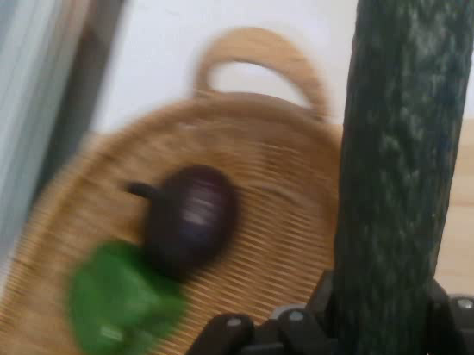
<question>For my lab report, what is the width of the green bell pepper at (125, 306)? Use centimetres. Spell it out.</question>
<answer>seven centimetres</answer>
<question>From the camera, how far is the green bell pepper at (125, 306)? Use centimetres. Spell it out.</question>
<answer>thirty-four centimetres</answer>
